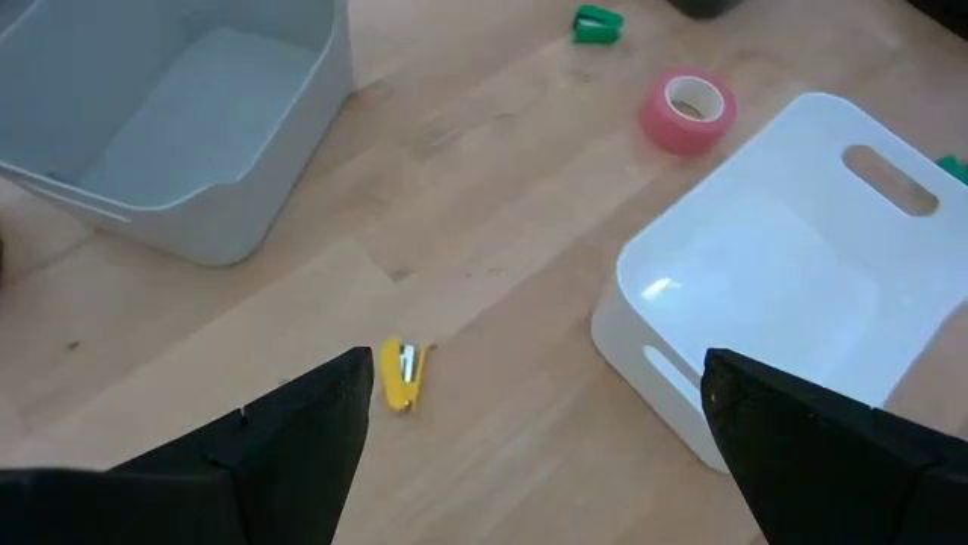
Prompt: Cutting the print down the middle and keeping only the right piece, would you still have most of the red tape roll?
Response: yes

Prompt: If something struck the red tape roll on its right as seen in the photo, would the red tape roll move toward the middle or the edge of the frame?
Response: the middle

